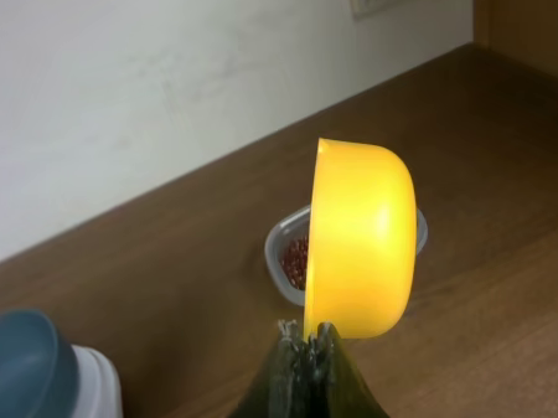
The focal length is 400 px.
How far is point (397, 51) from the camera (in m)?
0.734
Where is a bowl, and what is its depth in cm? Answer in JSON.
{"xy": [1, 375], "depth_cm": 41.7}
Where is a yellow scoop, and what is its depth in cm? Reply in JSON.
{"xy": [362, 221], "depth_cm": 9.8}
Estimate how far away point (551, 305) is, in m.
0.384
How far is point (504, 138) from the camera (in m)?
0.568
